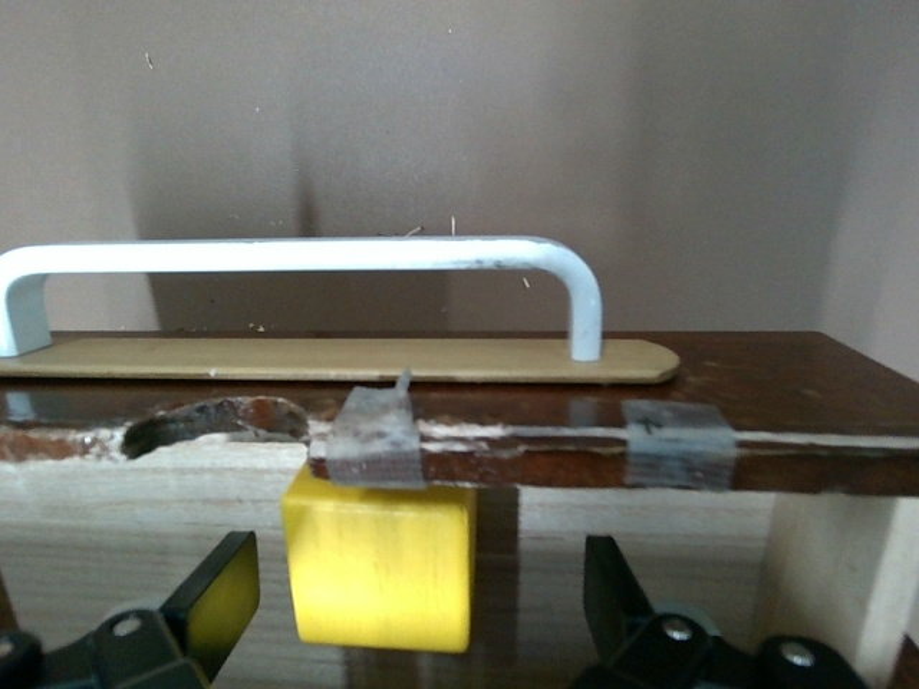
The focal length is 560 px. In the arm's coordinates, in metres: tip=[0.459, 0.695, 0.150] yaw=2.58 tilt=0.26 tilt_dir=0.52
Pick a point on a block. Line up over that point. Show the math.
Block: at (381, 569)
Going straight down, the gripper lands at: (426, 548)
Offset right in the image ≈ -0.008 m
Offset up in the image ≈ 0.008 m, after correcting for the viewing angle (in raw pixels, the point is below the landing spot)
Image right, in the arm's axes = (cos(yaw), sin(yaw)) = (cos(2.58), sin(2.58)) = (-0.846, 0.533)
Image up, in the arm's axes = (-sin(yaw), cos(yaw)) = (-0.533, -0.846)
Move = offset right × image right + offset up × image up = -0.008 × (-0.846, 0.533) + 0.008 × (-0.533, -0.846) = (0.003, -0.011) m
New position = tip + move = (0.459, 0.695) + (0.003, -0.011) = (0.462, 0.684) m
Length of the move = √(0.003² + (-0.011)²) = 0.011 m
Lined up before the move (within 0.02 m)? 0.011 < 0.02, so yes
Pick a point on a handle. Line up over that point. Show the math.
Handle: at (287, 259)
Going straight down, the gripper lands at: (426, 548)
Offset right in the image ≈ -0.031 m
Offset up in the image ≈ 0.085 m
Image right, in the arm's axes = (cos(yaw), sin(yaw)) = (cos(2.58), sin(2.58)) = (-0.846, 0.533)
Image up, in the arm's axes = (-sin(yaw), cos(yaw)) = (-0.533, -0.846)
Move = offset right × image right + offset up × image up = -0.031 × (-0.846, 0.533) + 0.085 × (-0.533, -0.846) = (-0.019, -0.088) m
New position = tip + move = (0.459, 0.695) + (-0.019, -0.088) = (0.440, 0.607) m
Length of the move = √((-0.019)² + (-0.088)²) = 0.090 m
Lined up before the move (within 0.02 m)? 0.090 ≥ 0.02, so no
